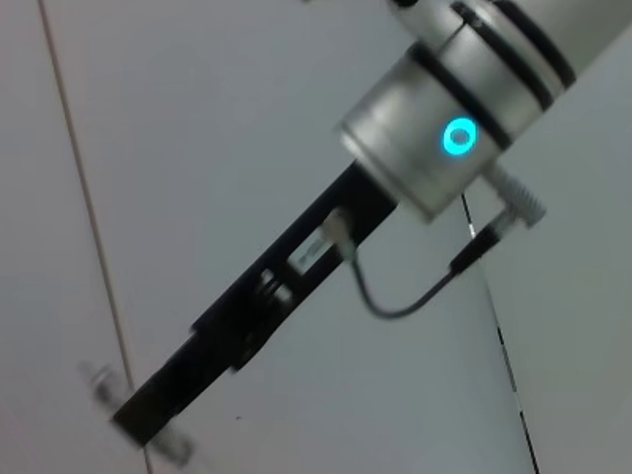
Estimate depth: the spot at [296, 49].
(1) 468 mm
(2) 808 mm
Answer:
2
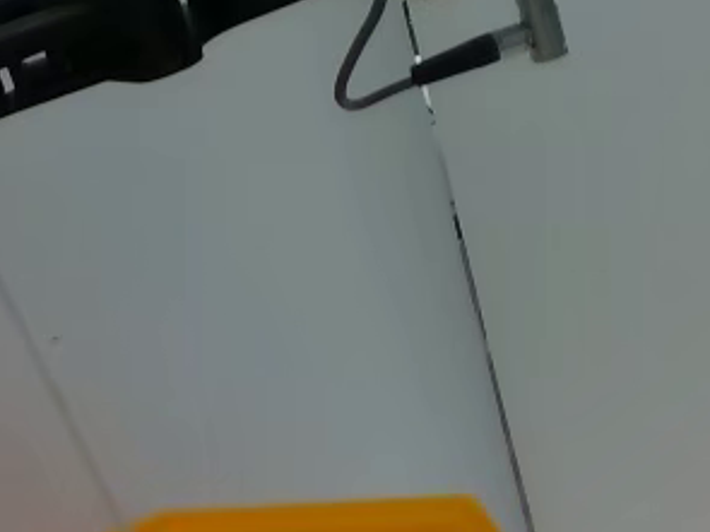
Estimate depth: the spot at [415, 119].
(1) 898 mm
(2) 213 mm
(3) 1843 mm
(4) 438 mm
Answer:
1
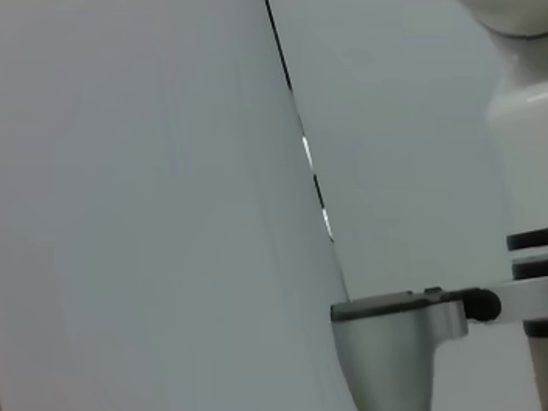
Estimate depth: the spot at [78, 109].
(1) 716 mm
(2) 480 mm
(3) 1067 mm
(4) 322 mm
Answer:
1
